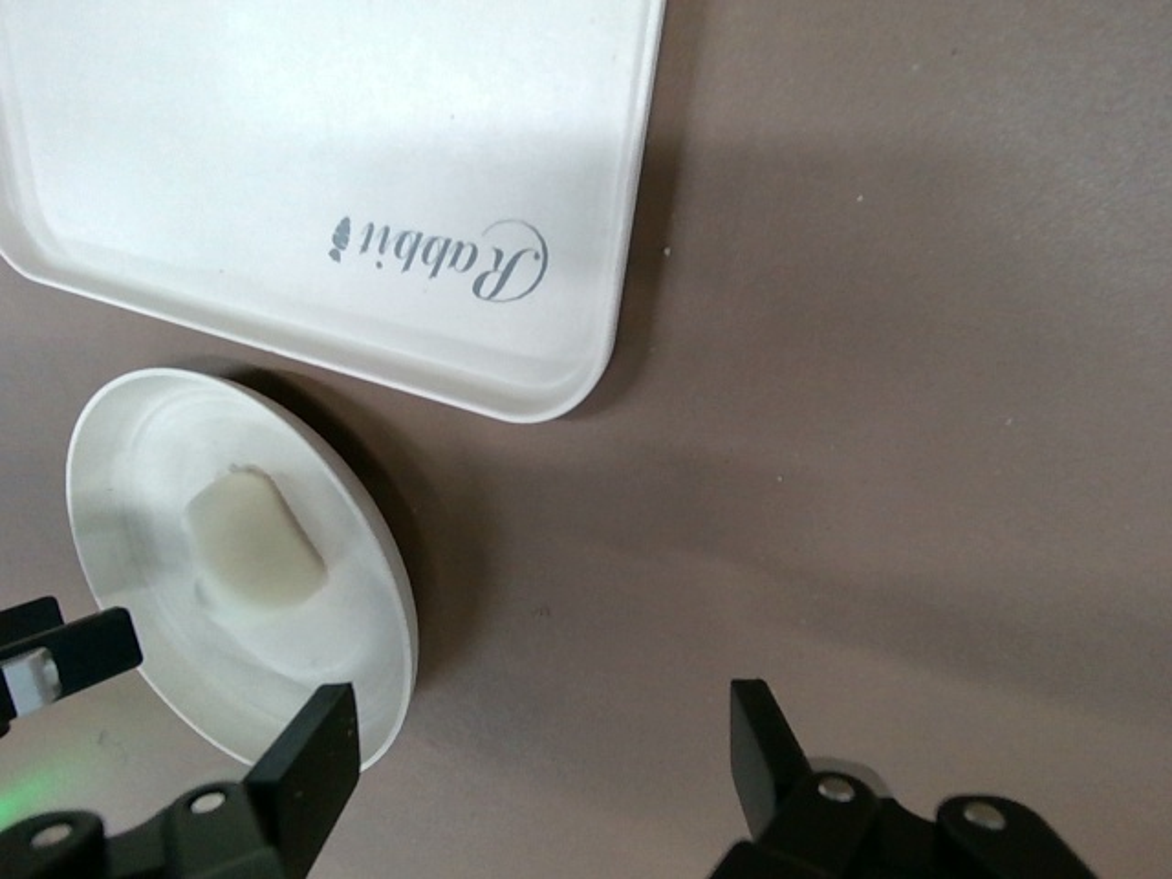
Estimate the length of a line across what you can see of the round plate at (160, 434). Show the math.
Real span ~ 19.3 cm
Edges: (125, 376), (369, 765)
Apparent span = sqrt((369 - 125)**2 + (765 - 376)**2) = 459 px
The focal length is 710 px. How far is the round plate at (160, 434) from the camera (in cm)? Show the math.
Distance from the camera = focal length * real span / apparent span = 710 * 19.3 / 459 = 29.9 cm
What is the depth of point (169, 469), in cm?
32.6
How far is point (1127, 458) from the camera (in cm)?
17.9
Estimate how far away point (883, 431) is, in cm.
20.2
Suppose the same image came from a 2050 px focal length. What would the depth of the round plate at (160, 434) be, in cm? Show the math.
Distance from the camera = focal length * real span / apparent span = 2050 * 19.3 / 459 = 86.2 cm
